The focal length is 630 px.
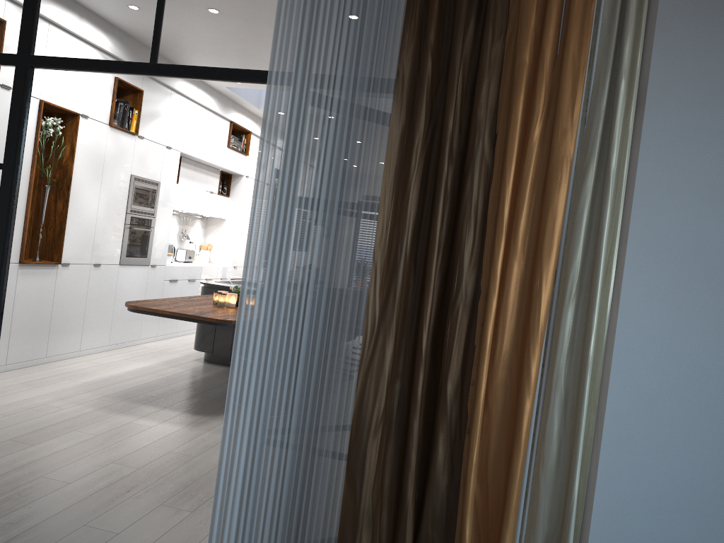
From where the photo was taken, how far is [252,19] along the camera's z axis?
273 centimetres

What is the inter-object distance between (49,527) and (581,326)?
2.50 metres

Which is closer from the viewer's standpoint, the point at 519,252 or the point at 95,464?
the point at 519,252

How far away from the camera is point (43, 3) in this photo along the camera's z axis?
2961 millimetres

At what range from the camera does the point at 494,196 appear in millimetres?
2198

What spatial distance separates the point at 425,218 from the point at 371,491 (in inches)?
37.6

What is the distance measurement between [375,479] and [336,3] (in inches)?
68.2

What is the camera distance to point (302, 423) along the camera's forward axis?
2.36 metres

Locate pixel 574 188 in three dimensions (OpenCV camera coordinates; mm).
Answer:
(730, -229, 2155)

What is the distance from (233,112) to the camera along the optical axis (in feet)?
29.7

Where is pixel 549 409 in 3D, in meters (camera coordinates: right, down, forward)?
(0.64, 0.52, 2.12)

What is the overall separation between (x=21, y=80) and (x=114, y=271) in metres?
4.13

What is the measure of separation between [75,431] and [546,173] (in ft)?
11.7

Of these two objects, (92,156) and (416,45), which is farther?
(92,156)

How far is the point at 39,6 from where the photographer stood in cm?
296

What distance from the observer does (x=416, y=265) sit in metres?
2.21

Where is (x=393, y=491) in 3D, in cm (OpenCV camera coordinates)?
(11, 82, 218)

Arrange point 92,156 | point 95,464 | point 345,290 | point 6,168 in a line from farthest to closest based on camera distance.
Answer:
point 92,156, point 95,464, point 6,168, point 345,290

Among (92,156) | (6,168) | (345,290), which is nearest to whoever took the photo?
(345,290)

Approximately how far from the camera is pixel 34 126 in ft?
17.8

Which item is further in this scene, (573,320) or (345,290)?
(345,290)

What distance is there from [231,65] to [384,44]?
2.56ft

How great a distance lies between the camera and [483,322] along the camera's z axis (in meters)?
2.17
